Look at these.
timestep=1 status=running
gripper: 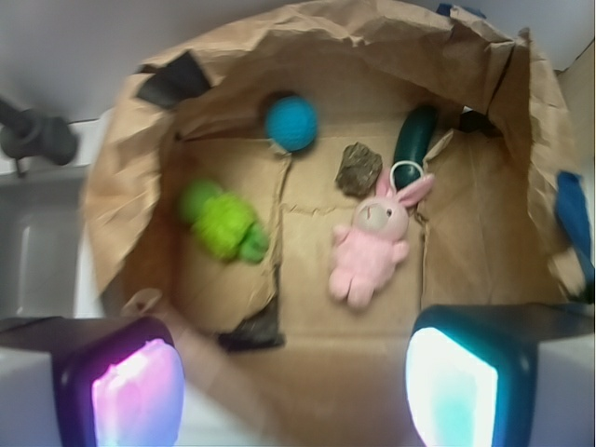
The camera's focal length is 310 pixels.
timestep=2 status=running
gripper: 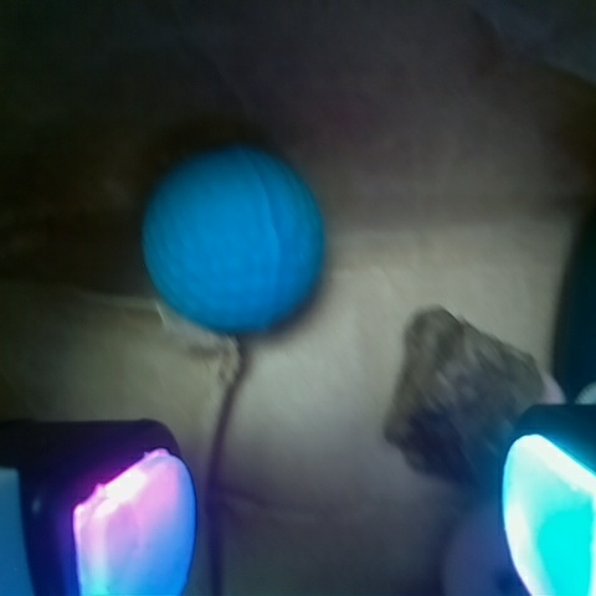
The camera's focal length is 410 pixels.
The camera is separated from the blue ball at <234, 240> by 8.4 cm.
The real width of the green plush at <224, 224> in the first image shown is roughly 4.5 cm.
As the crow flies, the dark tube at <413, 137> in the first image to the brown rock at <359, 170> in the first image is 5.1 cm.
